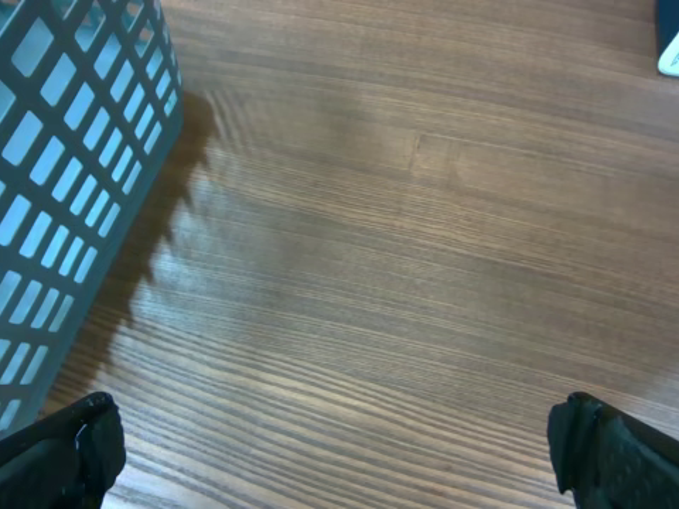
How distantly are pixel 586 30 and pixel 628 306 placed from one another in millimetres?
281

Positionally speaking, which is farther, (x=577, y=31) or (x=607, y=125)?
(x=577, y=31)

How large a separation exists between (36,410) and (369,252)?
0.895 ft

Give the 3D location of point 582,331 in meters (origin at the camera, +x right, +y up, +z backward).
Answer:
(0.190, -0.060, -0.356)

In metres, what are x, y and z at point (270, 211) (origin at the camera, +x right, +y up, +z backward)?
(-0.058, 0.036, -0.390)

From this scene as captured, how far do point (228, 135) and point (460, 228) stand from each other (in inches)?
8.70

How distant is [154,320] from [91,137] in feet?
0.49

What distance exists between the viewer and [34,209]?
249mm

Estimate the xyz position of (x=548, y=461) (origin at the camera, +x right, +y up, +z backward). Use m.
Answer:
(0.150, -0.149, -0.326)

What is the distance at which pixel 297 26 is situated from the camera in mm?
455

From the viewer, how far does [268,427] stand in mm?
335

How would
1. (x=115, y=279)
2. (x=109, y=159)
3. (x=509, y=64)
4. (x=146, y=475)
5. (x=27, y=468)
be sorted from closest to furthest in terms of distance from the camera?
(x=27, y=468) → (x=109, y=159) → (x=146, y=475) → (x=115, y=279) → (x=509, y=64)

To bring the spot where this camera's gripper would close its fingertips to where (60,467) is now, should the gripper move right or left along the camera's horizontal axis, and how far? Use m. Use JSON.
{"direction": "left", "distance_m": 0.047}

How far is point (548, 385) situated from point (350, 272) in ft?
0.57

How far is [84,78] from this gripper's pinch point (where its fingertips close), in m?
0.25

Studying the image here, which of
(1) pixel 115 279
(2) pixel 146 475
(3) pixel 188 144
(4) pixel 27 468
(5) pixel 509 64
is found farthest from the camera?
(5) pixel 509 64

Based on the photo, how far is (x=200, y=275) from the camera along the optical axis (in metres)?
0.37

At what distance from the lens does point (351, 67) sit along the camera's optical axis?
0.44 metres

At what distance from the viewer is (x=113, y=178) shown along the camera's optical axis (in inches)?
12.45

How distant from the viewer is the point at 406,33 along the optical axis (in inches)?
17.77

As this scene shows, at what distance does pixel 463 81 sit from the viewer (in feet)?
1.42

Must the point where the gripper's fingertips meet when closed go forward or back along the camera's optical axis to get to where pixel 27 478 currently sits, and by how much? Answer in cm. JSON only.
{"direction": "back", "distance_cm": 2.6}

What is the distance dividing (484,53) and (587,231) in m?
0.20

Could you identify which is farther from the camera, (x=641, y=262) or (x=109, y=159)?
(x=641, y=262)

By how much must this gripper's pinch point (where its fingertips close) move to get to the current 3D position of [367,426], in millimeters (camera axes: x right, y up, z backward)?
(20, -92, -240)

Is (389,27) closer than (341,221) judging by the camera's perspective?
No

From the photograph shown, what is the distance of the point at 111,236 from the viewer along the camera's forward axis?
34.9 centimetres
